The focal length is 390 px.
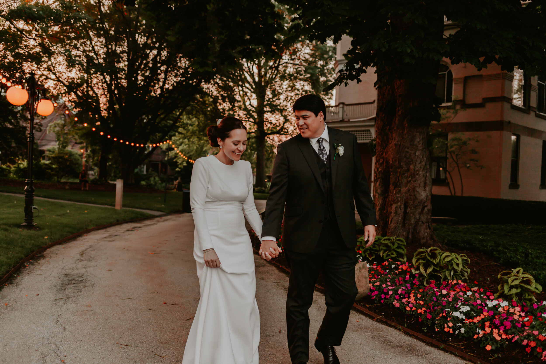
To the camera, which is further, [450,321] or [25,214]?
[25,214]

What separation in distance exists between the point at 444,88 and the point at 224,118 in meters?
18.3

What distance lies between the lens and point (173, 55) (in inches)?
910

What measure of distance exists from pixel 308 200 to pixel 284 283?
3.24 m

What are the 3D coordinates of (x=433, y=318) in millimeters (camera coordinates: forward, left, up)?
(4180, -1734, -1467)

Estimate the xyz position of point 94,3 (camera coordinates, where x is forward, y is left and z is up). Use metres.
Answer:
(23.06, 10.60, 10.63)

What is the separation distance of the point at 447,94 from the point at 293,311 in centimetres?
1852

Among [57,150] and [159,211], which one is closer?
[159,211]

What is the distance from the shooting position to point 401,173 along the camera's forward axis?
7348 millimetres

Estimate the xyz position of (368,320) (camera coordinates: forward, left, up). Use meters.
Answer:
(4.53, -1.11, -1.62)

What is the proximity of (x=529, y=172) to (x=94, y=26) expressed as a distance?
79.2ft

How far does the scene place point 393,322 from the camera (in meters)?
4.44

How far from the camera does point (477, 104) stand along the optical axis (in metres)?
17.6

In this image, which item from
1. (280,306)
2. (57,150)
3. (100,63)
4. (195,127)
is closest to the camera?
(280,306)

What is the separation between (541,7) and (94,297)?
25.9 feet

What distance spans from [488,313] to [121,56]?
2297cm

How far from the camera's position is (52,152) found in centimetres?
3756

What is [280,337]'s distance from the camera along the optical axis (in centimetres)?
404

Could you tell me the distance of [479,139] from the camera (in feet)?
57.5

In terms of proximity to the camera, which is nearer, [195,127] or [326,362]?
[326,362]

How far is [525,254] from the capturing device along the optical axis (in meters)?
7.16

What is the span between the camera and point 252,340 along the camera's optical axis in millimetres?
3186

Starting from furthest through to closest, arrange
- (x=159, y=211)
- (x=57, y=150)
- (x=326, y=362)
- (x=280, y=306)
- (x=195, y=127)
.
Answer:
(x=57, y=150) → (x=195, y=127) → (x=159, y=211) → (x=280, y=306) → (x=326, y=362)
